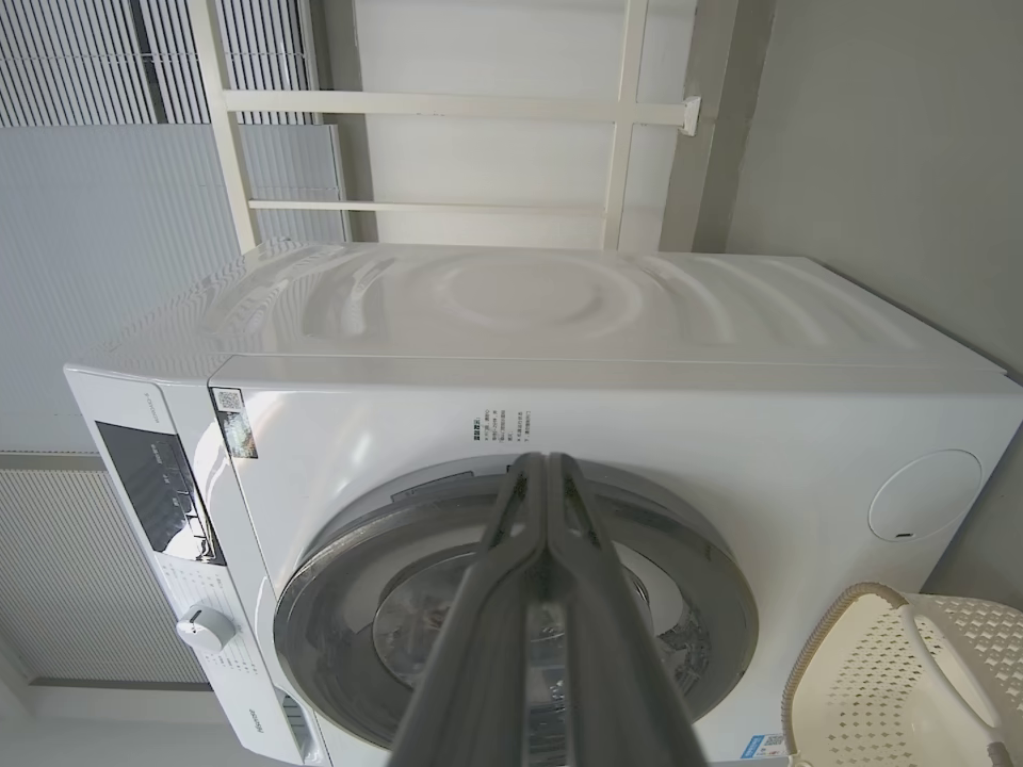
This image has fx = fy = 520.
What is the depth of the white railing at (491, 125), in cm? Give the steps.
Real size ≈ 89.6 cm
Edges: (212, 125), (695, 125)
Apparent size = 695 − 212 = 483 px
Distance from the camera = focal length × real size ÷ apparent size = 520 × 89.6 ÷ 483 = 96.5 cm
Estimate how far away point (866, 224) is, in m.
0.628
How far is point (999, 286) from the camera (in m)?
0.449
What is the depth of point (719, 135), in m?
0.922
